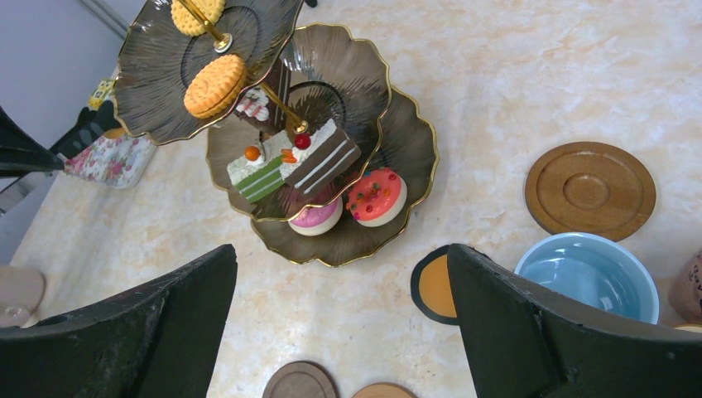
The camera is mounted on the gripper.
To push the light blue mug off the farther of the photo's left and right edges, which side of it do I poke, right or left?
right

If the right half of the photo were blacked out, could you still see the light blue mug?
no

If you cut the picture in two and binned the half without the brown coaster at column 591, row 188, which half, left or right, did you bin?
left

